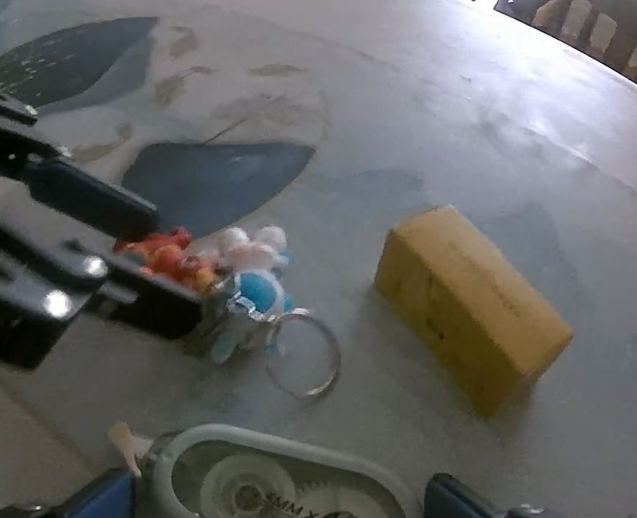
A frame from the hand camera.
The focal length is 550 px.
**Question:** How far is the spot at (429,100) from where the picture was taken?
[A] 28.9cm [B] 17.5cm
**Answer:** A

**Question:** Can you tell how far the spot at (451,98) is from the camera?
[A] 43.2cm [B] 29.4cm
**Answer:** B

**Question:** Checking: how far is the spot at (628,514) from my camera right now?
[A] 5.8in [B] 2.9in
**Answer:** A

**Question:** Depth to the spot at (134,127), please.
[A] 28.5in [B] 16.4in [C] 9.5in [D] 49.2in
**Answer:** C

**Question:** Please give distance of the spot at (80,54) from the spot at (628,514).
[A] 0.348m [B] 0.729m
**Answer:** A

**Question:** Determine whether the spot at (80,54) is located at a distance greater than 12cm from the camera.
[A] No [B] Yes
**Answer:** B

